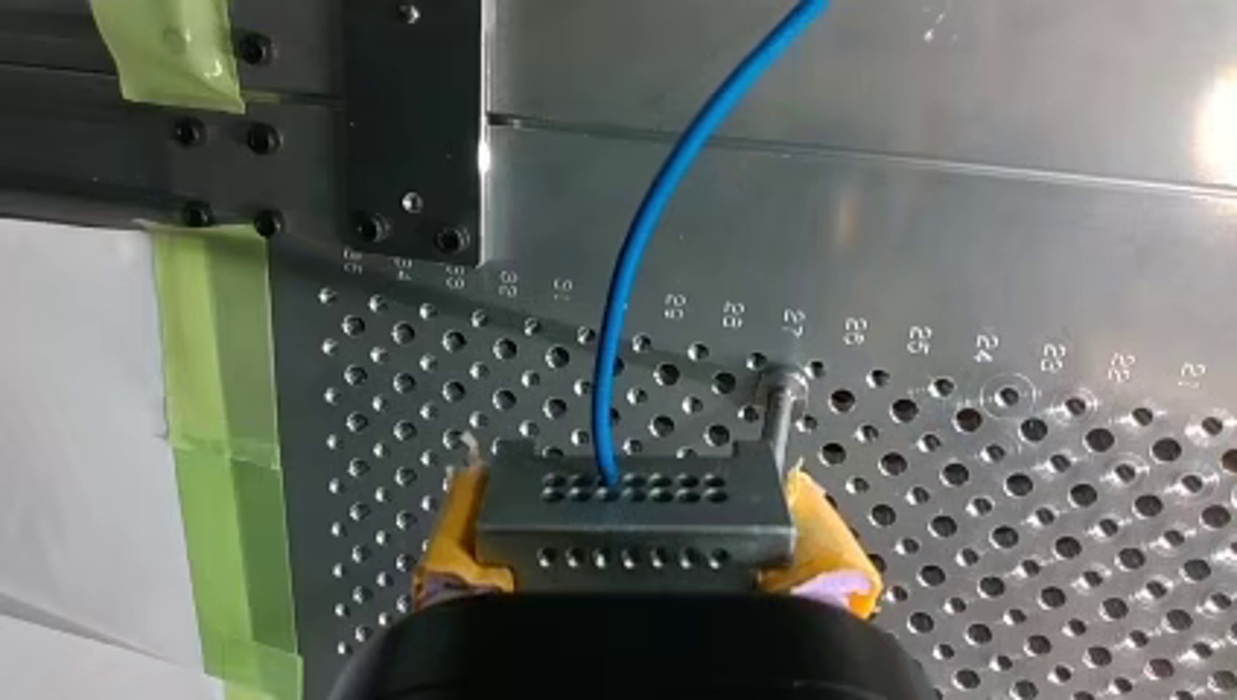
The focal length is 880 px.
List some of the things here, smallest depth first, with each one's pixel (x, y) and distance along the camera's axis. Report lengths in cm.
- black metal plate: [412, 71]; 28.7 cm
- metal pin: [783, 392]; 29.2 cm
- green tape: [173, 53]; 30.4 cm
- green tape: [211, 284]; 33.8 cm

